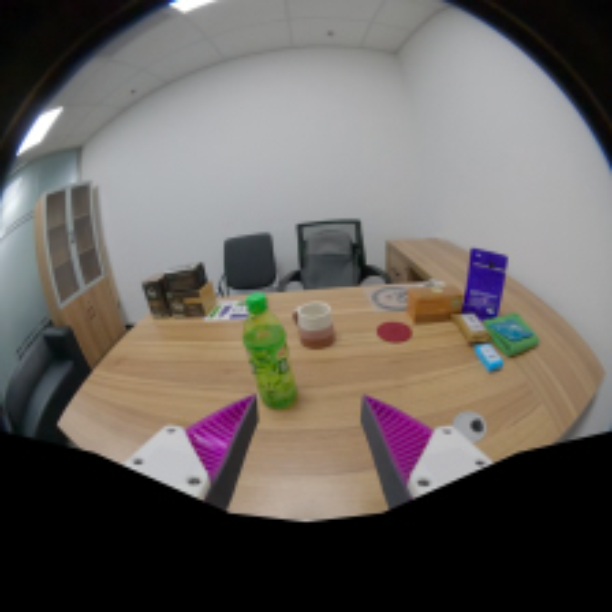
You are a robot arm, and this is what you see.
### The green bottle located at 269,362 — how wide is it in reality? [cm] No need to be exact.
approx. 6 cm

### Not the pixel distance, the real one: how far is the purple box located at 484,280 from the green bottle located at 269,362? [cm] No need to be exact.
approx. 58 cm

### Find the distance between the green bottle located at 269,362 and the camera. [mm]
approx. 338 mm

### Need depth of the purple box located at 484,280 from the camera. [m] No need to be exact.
approx. 0.50 m

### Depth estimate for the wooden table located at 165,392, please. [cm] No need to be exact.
approx. 43 cm

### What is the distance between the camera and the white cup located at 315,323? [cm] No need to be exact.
approx. 51 cm

